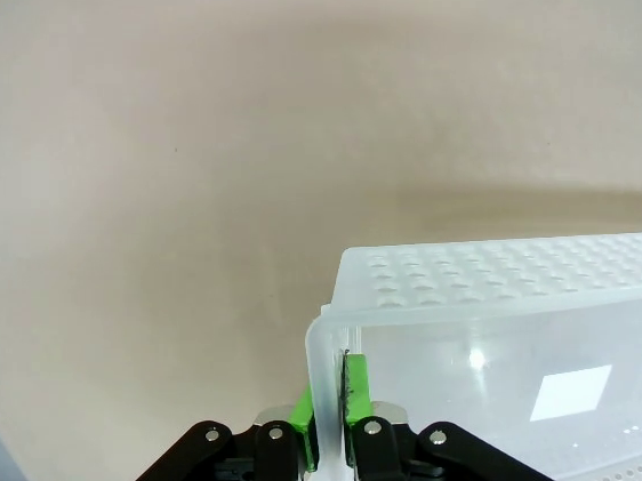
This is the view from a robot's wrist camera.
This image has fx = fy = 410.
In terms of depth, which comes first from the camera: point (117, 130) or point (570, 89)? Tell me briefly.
Pretty sure it's point (570, 89).
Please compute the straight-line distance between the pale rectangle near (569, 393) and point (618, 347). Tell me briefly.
About 3.8 centimetres, straight-line.
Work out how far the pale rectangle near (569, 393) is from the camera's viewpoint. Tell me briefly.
Looks like 19.2 centimetres.
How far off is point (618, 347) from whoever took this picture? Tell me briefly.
It's about 18.1 centimetres away.
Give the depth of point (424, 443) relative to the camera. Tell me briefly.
Estimated at 9.1 centimetres.
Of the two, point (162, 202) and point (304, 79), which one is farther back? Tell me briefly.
Point (162, 202) is further away.
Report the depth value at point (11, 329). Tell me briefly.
Around 26.8 centimetres.
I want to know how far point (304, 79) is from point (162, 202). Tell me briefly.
approx 9.7 centimetres
